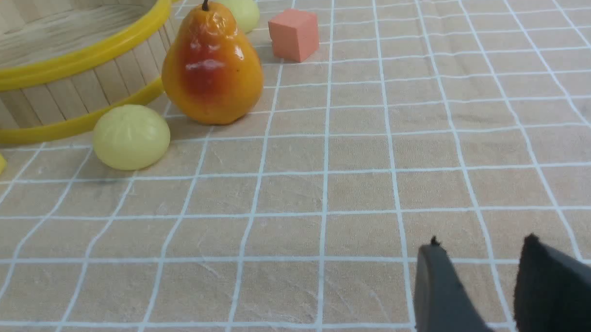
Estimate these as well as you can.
Prompt: Depth of the yellow bun located at column 131, row 136 from the viewer, in centimeters? Digits only.
Response: 32.2

Prompt: Depth reading at the spot at pixel column 268, row 186, in centimeters? Digits only.
Response: 30.7

Prompt: Which has the larger distance to the camera, the spot at pixel column 471, row 241 or the spot at pixel column 435, row 170?
Response: spot at pixel column 435, row 170

Prompt: Does the spot at pixel column 395, row 276 fall at a range of less than 31 cm from the camera? Reply YES or NO.
Response: YES

Prompt: Tell me the distance from the viewpoint to the spot at pixel column 18, row 271. Give it in centimeters. Digits only.
Response: 27.7

